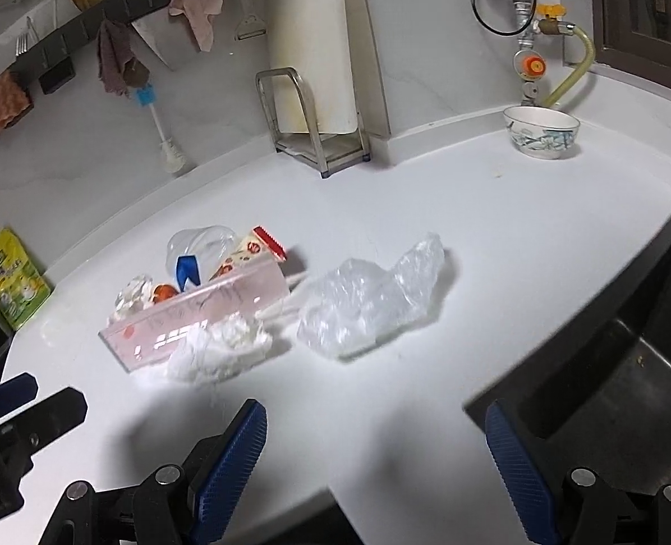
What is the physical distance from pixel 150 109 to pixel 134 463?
0.55 m

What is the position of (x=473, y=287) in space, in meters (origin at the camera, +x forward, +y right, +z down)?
(0.261, 0.110, 0.010)

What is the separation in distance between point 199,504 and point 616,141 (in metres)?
0.63

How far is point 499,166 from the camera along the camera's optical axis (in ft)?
1.36

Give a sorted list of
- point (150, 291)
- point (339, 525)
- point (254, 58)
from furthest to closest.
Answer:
point (254, 58), point (150, 291), point (339, 525)

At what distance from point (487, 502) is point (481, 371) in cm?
8.7

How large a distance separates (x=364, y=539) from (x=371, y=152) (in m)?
0.47

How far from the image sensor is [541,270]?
10.12 inches

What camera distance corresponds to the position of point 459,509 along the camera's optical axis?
0.14 metres

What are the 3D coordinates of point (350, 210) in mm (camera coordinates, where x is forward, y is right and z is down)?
(396, 16, -72)

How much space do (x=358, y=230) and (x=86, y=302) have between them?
1.349 ft

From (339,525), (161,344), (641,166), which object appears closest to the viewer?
(339,525)

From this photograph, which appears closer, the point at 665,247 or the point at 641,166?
the point at 665,247

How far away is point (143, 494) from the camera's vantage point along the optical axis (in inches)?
2.36

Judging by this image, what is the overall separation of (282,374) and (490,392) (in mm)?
145

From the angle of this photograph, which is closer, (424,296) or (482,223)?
(424,296)

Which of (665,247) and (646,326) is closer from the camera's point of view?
(665,247)

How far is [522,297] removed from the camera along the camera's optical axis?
241 millimetres

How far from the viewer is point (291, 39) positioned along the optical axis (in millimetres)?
407

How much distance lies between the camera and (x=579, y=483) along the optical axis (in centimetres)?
5.4

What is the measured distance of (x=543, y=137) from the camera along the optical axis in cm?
37.5

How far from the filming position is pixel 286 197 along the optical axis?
465 millimetres

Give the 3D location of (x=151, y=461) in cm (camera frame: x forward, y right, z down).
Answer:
(20.7, -14.6, 13.5)
